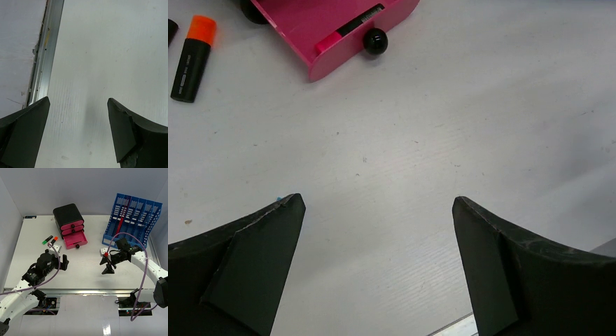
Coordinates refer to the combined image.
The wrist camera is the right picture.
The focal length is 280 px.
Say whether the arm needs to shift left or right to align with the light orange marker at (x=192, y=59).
left
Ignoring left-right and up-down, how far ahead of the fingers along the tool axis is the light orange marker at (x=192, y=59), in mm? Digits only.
212
